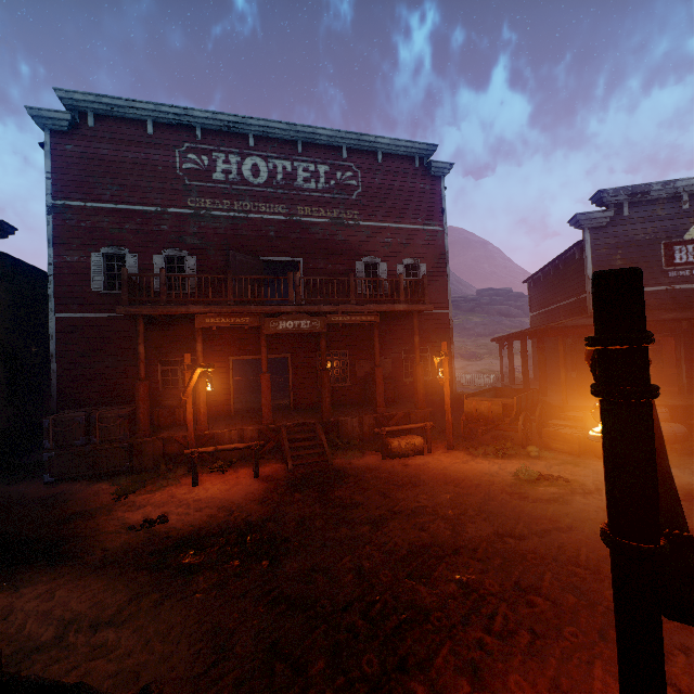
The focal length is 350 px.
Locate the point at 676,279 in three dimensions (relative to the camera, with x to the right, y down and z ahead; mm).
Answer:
(12270, -2527, 12938)

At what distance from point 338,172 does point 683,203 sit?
13288 millimetres

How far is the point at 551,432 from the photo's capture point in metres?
10.3

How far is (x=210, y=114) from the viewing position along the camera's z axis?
44.5ft

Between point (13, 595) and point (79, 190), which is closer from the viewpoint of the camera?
point (13, 595)

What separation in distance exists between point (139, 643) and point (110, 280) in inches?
487

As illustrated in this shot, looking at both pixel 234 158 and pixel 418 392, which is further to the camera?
pixel 234 158

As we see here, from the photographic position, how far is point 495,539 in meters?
5.66

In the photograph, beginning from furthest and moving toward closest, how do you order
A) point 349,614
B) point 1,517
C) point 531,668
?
1. point 1,517
2. point 349,614
3. point 531,668

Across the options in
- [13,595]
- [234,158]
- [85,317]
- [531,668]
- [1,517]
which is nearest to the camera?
[531,668]

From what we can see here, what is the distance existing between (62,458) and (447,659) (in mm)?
10928

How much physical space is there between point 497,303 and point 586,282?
51068mm

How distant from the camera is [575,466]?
28.8ft

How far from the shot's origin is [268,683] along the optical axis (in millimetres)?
3346

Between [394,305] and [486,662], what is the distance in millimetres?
9977

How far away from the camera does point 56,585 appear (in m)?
5.04

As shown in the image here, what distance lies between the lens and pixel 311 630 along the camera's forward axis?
13.0 ft

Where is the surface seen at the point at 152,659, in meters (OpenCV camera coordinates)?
(-2.06, 3.32, 3.68)

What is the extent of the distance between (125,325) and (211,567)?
10437 mm

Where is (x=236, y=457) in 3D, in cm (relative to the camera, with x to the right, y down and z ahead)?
(-345, 345, 1088)

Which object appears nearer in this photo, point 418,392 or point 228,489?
point 228,489

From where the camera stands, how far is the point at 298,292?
11438 mm

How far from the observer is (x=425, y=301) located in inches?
503
